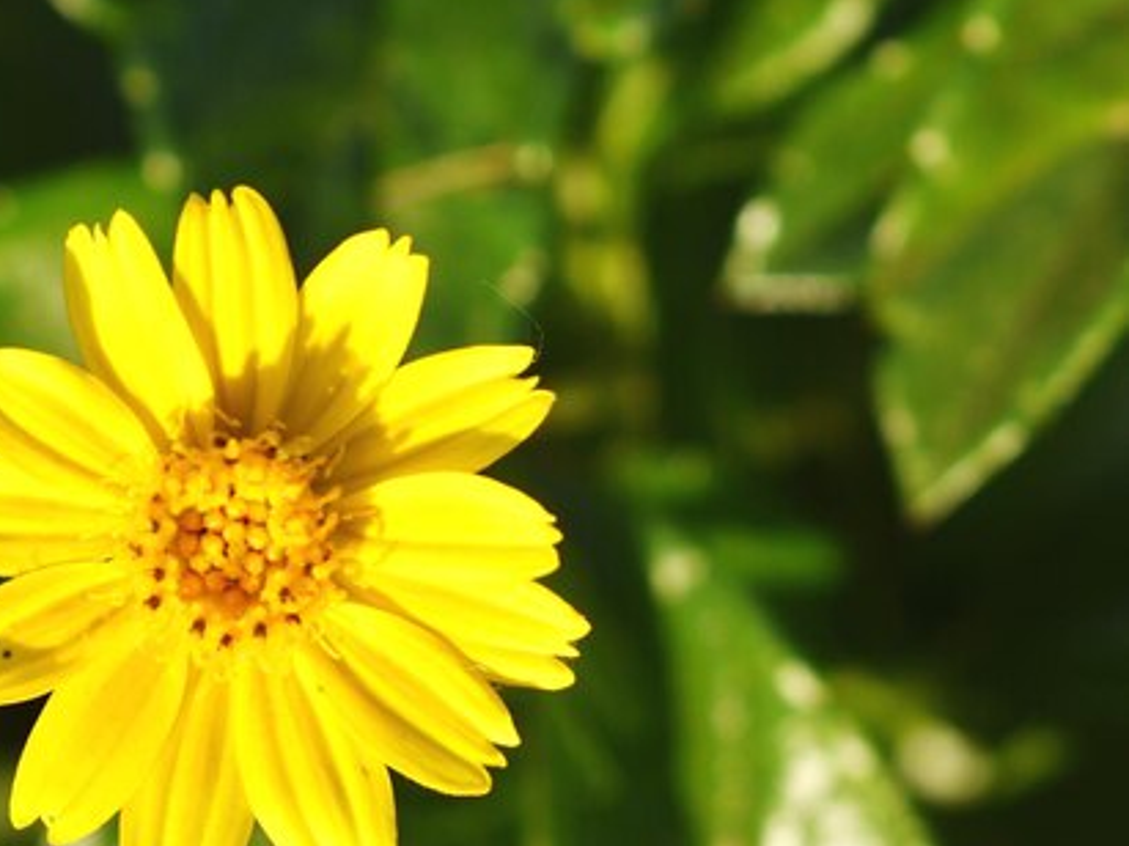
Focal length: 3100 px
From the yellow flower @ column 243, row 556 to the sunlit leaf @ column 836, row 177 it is 35mm.
